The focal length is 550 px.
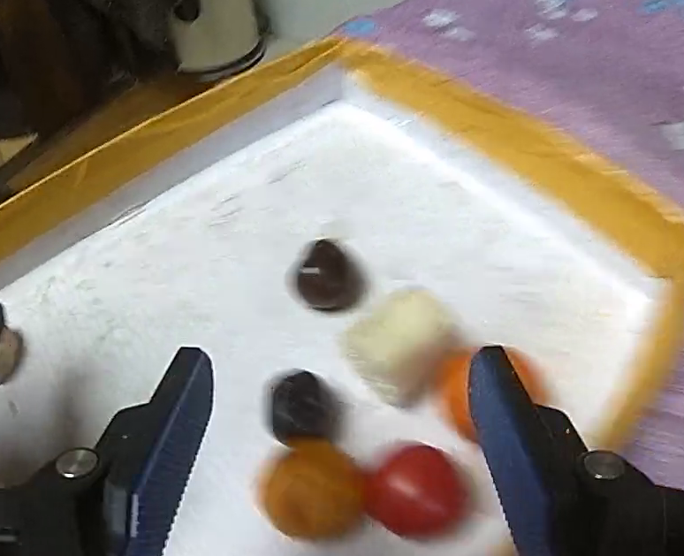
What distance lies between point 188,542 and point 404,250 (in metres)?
0.139

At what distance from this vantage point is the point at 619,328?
19.1 centimetres

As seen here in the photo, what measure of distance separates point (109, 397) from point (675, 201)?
26.7 centimetres

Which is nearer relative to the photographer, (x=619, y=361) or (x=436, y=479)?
(x=436, y=479)

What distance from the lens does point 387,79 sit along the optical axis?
0.857ft

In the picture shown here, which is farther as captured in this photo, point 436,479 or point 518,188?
point 518,188

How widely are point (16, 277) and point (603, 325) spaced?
0.831 ft

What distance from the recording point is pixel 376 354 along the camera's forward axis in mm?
165

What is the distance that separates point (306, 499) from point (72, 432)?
0.318ft

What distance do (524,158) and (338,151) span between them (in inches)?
3.64

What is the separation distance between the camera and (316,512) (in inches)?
5.46

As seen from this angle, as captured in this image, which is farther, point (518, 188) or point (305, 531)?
point (518, 188)

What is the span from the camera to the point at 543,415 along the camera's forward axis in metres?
0.092

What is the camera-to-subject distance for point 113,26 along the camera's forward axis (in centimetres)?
81.6

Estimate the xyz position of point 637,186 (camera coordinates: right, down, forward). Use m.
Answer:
(0.115, -0.033, 0.186)

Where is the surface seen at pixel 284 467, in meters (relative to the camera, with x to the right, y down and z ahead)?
(-0.016, 0.053, 0.146)

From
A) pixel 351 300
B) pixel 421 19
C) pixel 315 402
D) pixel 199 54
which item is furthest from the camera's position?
pixel 199 54

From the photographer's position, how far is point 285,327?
0.669ft

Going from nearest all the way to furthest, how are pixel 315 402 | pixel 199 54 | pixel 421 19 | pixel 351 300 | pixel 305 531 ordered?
pixel 305 531 → pixel 315 402 → pixel 351 300 → pixel 421 19 → pixel 199 54

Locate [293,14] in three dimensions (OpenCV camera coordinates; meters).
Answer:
(-0.176, -0.957, 1.818)

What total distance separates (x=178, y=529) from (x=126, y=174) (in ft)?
0.515

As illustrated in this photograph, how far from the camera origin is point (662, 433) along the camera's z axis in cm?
16.2

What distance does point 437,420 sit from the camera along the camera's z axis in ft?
0.578
